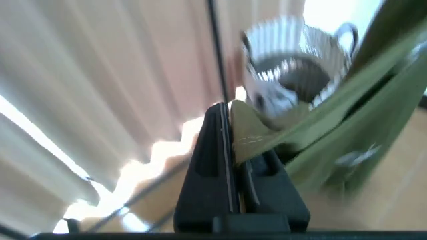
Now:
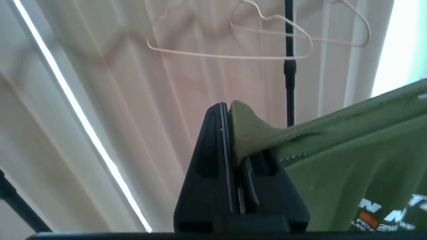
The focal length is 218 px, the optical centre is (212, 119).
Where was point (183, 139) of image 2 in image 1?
[87, 55]
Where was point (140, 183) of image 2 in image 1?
[43, 116]
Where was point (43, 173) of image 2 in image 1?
out of view
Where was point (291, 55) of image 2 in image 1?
out of view
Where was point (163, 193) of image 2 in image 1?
[81, 127]
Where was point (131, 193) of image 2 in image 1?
[34, 128]
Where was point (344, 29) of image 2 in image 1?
out of view
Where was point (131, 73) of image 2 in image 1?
out of view
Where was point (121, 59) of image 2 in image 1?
out of view
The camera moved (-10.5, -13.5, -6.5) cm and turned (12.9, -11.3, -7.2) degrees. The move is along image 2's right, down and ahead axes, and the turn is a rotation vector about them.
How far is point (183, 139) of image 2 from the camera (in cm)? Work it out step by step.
Match in image 1: (87, 55)
Lens distortion: small
With the camera's turn undone = (87, 55) rotated by (-12.9, 11.3, 7.2) degrees = (148, 98)
Shift in y = 98 - 139 = -41 px
Pixels from centre = 98 - 119 = -21 px
Depth = (focal length × move down - pixels from centre × move ahead) / shift = (218 × (-13.5) - (-21) × (-6.5)) / (-41) = (-2943 - 136.5) / (-41) = -3079.5 / (-41) = 75.1 cm
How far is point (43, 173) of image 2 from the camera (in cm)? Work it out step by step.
Match in image 1: out of view, so can't triangulate
Estimated depth ≈ 59.1 cm
